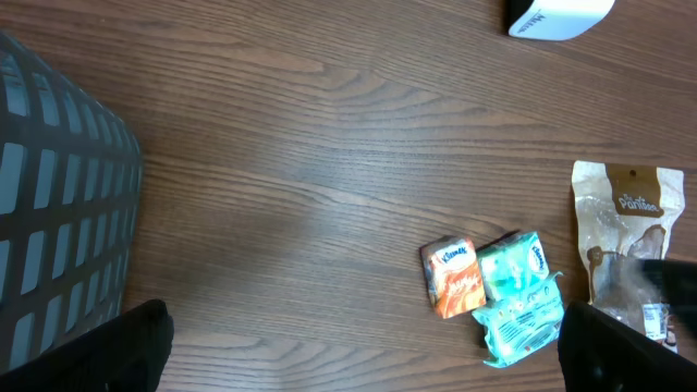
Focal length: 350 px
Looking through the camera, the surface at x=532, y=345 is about 14.9 in away.
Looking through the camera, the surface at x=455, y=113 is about 15.3 in away.
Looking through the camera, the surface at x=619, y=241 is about 16.1 in away.
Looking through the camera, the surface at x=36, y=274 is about 6.1 in away.
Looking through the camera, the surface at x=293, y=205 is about 14.1 in away.
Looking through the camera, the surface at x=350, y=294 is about 14.7 in away.
